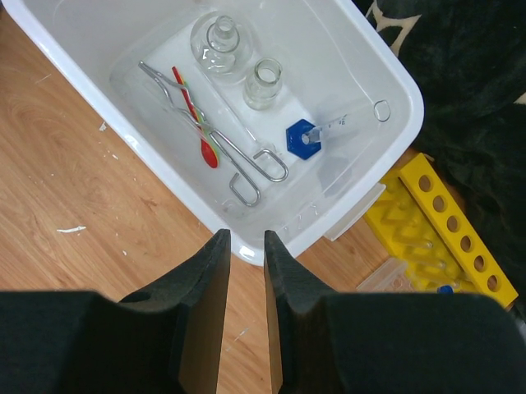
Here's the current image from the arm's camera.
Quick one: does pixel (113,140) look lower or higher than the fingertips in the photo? higher
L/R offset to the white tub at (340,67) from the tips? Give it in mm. right by 92 millimetres
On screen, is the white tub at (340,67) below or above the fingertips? above
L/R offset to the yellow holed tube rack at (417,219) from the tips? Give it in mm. right by 229 millimetres
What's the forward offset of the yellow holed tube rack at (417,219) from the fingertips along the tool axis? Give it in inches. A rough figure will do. 7 inches
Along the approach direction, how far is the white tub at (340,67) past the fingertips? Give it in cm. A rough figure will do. 24 centimetres
